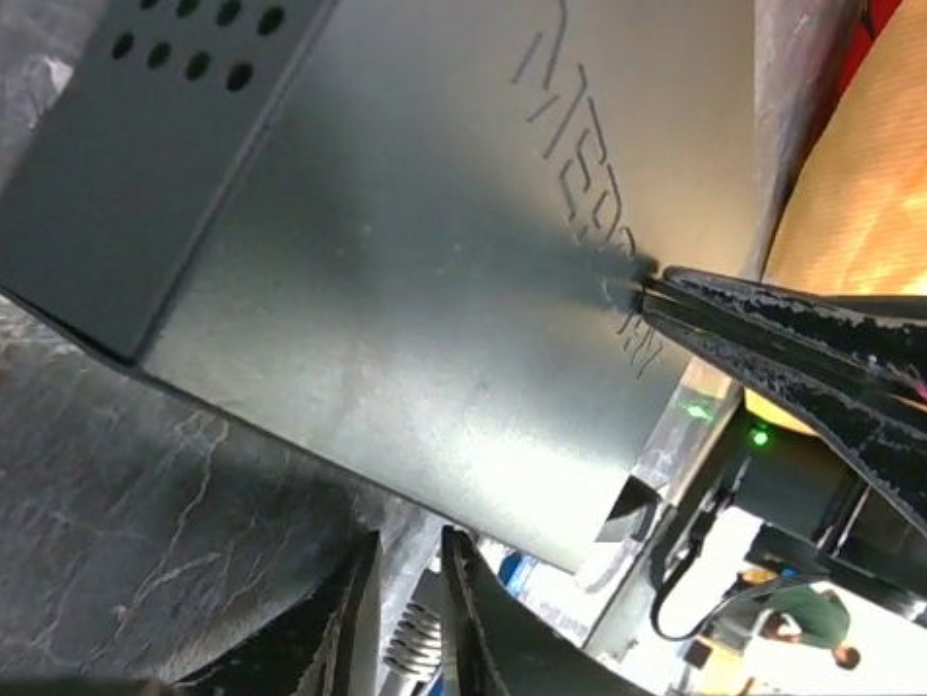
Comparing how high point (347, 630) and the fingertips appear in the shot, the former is lower.
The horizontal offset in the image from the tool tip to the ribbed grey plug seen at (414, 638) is 0.2 centimetres to the right.
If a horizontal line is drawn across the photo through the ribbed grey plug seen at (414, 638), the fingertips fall above it.
